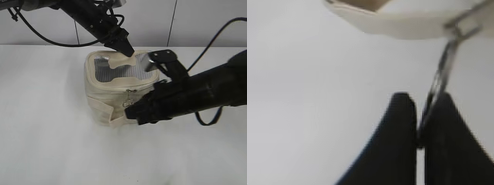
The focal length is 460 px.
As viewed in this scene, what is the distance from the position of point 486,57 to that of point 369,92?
6.2cm

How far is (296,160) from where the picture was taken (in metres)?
0.250

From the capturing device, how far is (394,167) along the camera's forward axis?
87mm

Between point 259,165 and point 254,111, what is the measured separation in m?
0.029

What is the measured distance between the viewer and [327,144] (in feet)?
0.793

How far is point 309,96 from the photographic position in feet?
0.828

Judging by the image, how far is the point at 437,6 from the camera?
220 mm

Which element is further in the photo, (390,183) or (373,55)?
(373,55)

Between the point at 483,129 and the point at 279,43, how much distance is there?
129 mm

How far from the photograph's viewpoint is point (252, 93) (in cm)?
27.3

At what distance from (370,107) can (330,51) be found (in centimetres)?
4.1

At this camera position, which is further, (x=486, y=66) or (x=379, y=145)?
(x=486, y=66)

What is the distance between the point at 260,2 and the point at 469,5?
0.132 metres

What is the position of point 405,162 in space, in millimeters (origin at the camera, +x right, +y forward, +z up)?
(7, 88, -13)

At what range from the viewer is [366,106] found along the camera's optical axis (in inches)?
9.18

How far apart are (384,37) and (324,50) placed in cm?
3.6

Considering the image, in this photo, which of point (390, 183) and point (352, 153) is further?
point (352, 153)

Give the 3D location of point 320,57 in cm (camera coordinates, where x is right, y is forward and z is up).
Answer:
(-2.7, 25.3, 1.9)

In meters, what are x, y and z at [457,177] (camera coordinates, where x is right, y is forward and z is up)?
(0.015, 0.082, -0.015)

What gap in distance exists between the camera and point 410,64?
0.224 meters

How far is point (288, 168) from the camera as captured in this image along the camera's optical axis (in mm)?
252
